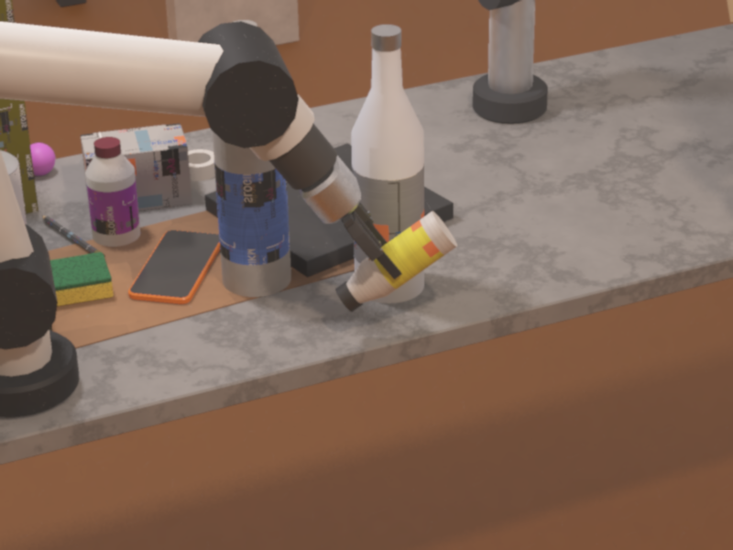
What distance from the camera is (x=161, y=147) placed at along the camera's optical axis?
209.4cm

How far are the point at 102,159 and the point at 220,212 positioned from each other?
0.178 meters

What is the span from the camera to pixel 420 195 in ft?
6.193

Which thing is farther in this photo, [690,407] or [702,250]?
[690,407]

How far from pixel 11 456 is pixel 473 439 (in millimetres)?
1148

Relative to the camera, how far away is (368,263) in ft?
5.995

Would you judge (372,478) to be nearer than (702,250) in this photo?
No

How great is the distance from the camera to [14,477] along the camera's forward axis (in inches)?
106.42

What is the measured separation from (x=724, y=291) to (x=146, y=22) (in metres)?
1.703

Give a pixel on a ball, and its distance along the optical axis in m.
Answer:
[42,159], 2.181 m

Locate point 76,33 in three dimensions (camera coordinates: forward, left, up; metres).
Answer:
(1.644, 0.267, 0.222)

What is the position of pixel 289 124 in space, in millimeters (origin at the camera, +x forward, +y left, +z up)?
(1702, 74, 143)

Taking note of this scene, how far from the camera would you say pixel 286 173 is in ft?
5.749

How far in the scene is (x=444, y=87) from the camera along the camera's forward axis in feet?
7.893

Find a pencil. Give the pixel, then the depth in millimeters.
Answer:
(71, 235), 2056 millimeters

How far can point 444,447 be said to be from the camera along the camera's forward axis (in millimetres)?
2748

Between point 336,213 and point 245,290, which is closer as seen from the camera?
point 336,213

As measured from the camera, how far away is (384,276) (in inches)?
71.64

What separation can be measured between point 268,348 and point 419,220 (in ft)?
0.693
